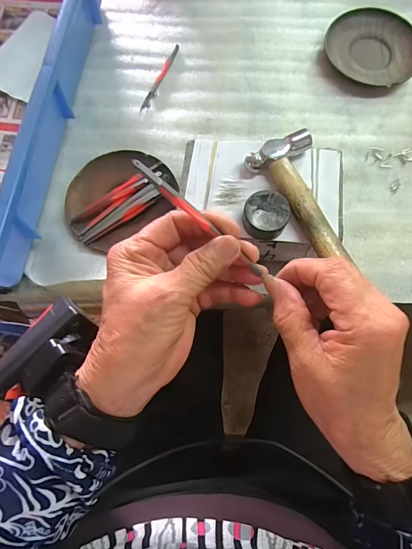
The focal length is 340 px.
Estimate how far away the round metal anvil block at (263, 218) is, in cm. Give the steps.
Edge pixels: (266, 190), (266, 240)
True size parallel to the image plane: about 4.3 cm
Size in the image = 240 - 190 = 50 px
Depth = focal length * true size / size in the image = 340 * 4.3 / 50 = 29.2 cm
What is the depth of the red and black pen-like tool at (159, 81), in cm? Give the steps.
Edge pixels: (177, 44), (140, 112)
True size parallel to the image plane: about 9.4 cm
Size in the image = sqrt((177 - 140)^2 + (112 - 44)^2) = 77 px
Depth = focal length * true size / size in the image = 340 * 9.4 / 77 = 41.5 cm
